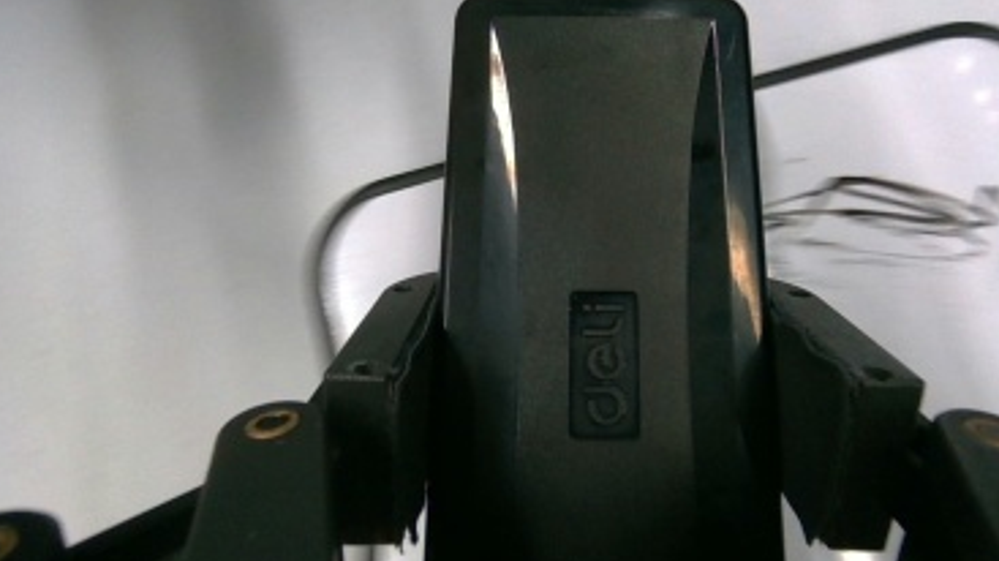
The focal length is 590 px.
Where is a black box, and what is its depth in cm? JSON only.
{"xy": [597, 314], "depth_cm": 7.8}
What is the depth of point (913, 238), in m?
0.120
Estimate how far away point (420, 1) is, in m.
0.137
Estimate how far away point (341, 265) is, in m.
0.121
